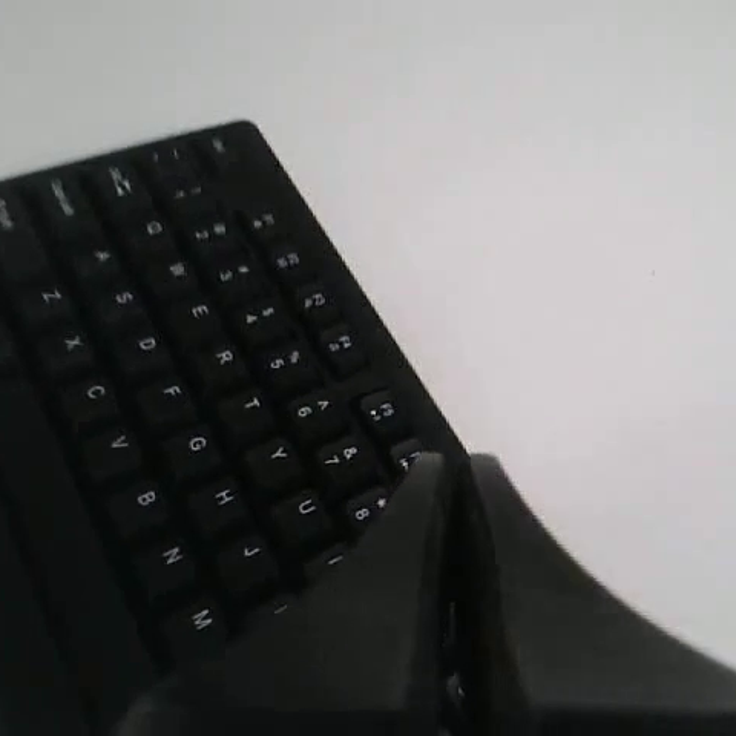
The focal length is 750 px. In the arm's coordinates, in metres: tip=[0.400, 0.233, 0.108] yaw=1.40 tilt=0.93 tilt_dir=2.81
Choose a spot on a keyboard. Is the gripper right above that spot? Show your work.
Keyboard: pixel (192, 414)
Going straight down, the gripper lands at: (348, 670)
Error right in the picture: about -0.055 m
Error up in the picture: about 0.066 m
Picture right, in the arm's axes = (cos(yaw), sin(yaw)) = (cos(1.40), sin(1.40)) = (0.170, 0.985)
Picture up, in the arm's axes = (-sin(yaw), cos(yaw)) = (-0.985, 0.170)
Move = error right * picture right + error up * picture up = -0.055 * (0.170, 0.985) + 0.066 * (-0.985, 0.170) = (-0.074, -0.043) m
New position = tip + move = (0.400, 0.233) + (-0.074, -0.043) = (0.326, 0.190) m
Distance to move = sqrt((-0.074)^2 + (-0.043)^2) = 0.086 m
Lined up (within 0.02 m)? 0.086 >= 0.02, so no
